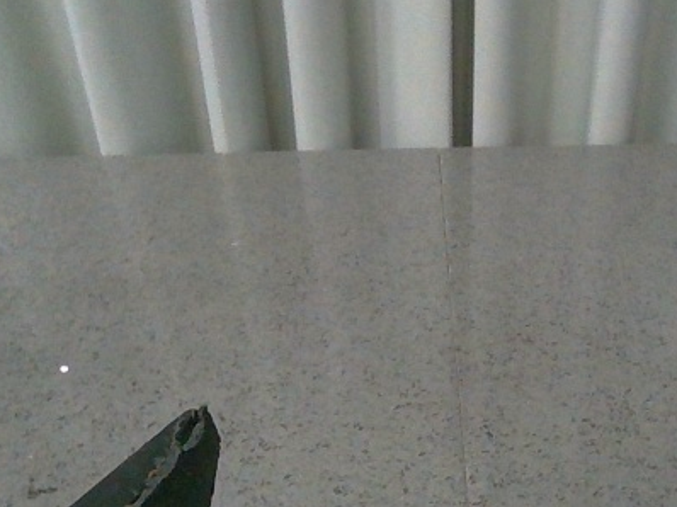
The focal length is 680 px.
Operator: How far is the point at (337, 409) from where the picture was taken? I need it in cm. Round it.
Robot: 34cm from the camera.
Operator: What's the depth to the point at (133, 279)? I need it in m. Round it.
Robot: About 0.47m from the camera.
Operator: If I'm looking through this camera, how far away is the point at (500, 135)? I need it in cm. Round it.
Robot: The point at (500, 135) sits about 67cm away.
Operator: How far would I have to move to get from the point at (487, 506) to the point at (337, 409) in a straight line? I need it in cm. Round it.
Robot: ~9cm
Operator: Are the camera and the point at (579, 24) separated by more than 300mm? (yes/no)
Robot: Yes.
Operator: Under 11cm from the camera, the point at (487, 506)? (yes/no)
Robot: No.
